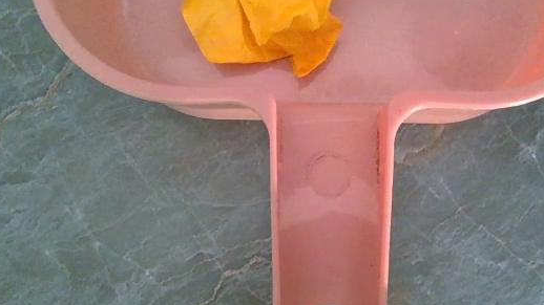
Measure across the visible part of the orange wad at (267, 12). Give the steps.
Physical size ≈ 4.0 cm
Opposite edges: (183, 12), (330, 12)
Size in pixels = 330 − 183 = 147 px
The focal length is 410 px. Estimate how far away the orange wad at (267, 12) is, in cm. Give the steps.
Depth = focal length × physical size / size in pixels = 410 × 4.0 / 147 = 11.2 cm
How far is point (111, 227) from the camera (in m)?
0.12
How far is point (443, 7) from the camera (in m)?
0.12
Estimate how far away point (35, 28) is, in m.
0.12
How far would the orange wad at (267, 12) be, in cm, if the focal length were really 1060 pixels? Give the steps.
Depth = focal length × physical size / size in pixels = 1060 × 4.0 / 147 = 28.8 cm
